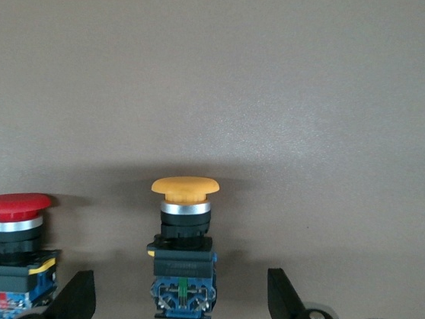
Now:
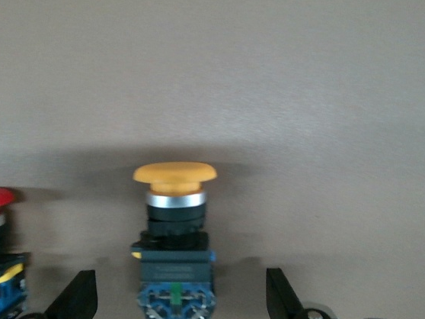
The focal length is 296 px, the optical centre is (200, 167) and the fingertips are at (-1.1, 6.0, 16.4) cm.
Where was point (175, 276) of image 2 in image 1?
[183, 272]
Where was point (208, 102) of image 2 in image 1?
[215, 127]
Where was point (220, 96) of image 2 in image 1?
[225, 122]
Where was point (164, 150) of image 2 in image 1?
[177, 166]
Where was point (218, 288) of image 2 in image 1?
[219, 283]
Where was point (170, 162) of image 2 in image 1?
[181, 177]
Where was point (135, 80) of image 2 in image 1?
[154, 107]
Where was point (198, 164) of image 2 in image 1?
[205, 179]
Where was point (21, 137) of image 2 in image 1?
[59, 152]
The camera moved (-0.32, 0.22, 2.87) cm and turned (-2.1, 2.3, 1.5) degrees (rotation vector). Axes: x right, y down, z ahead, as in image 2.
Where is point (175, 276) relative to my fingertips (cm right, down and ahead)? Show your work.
Match in image 1: (183, 272)
Lens distortion: small
With the camera's turn undone = (183, 272) rotated by (2.1, -2.3, -1.5) degrees = (174, 261)
Disparity in y = 261 - 276 = -15 px
Pixels from centre = 261 - 167 = 94 px
Depth = (focal length * move down - pixels from centre * move ahead) / disparity = (296 * 0.22 - 94 * 2.87) / (-15) = (65.12 - 269.78) / (-15) = -204.66 / (-15) = 13.6 cm
Right of the camera = (x - centre x) * depth / focal length = (175 - 200) * 13.6 / 296 = -1.1 cm
Down from the camera = (y - centre y) * depth / focal length = (276 - 167) * 13.6 / 296 = 5.0 cm
From the fingertips = (right, down, depth) - fingertips = (-1.1, 5.0, 13.6) - (-1.1, 6.0, 16.4) = (0.0, -1.0, -2.8) cm
Between the fingers? maybe
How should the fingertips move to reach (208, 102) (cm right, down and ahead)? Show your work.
Match in image 1: (215, 127)
Lens distortion: small
With the camera's turn undone = (215, 127) rotated by (2.1, -2.3, -1.5) degrees = (202, 116)
Disparity in y = 116 - 102 = 14 px
Pixels from centre = 116 - 167 = -51 px
Depth = (focal length * move down - pixels from centre * move ahead) / disparity = (296 * 0.22 - (-51) * 2.87) / 14 = (65.12 - (-146.37)) / 14 = 211.49 / 14 = 15.1 cm
Right of the camera = (x - centre x) * depth / focal length = (208 - 200) * 15.1 / 296 = 0.4 cm
Down from the camera = (y - centre y) * depth / focal length = (102 - 167) * 15.1 / 296 = -3.3 cm
From the fingertips = (right, down, depth) - fingertips = (0.4, -3.3, 15.1) - (-1.1, 6.0, 16.4) = (1.5, -9.3, -1.3) cm
Between the fingers? no
